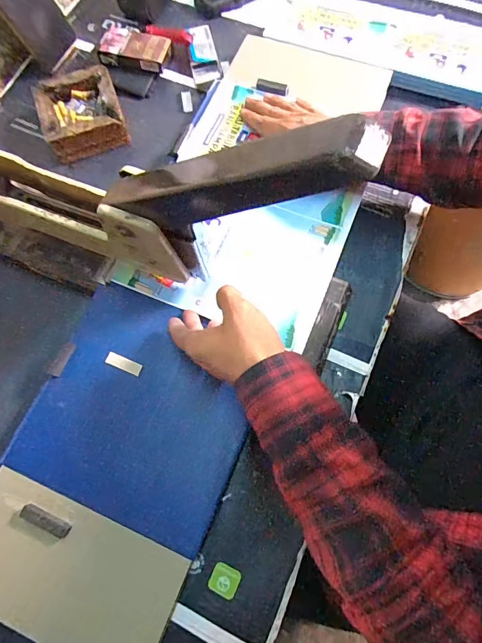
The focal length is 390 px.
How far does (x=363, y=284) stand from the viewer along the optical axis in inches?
17.51

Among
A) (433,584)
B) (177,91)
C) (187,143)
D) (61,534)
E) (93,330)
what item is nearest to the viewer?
(433,584)

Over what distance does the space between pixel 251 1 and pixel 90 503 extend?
0.70 metres

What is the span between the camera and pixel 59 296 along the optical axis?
0.45 meters

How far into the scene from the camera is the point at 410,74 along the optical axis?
19.79 inches

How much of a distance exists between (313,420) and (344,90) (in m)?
0.47

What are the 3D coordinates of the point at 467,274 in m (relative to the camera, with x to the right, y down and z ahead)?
(0.683, -0.141, 1.172)

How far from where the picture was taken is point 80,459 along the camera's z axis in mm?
377

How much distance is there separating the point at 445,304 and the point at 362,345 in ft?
3.33

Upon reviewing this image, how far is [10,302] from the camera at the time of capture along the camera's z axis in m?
0.46

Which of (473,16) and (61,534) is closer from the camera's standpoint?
(61,534)

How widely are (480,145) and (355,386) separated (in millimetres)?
250

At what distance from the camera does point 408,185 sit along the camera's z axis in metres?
0.39

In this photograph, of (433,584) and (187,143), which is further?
(187,143)

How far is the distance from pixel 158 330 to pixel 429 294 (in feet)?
3.59

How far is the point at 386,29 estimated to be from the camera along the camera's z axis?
1.749 ft

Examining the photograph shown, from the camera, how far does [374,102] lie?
52.6cm

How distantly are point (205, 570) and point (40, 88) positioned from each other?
23.17 inches

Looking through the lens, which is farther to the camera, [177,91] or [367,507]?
[177,91]

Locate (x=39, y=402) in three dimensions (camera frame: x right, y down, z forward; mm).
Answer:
(-202, 81, 389)

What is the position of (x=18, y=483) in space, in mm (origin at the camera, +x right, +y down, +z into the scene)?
(-213, 155, 371)

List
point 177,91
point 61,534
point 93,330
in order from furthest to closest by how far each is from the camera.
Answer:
point 177,91, point 93,330, point 61,534

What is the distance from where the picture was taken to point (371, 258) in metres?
0.45
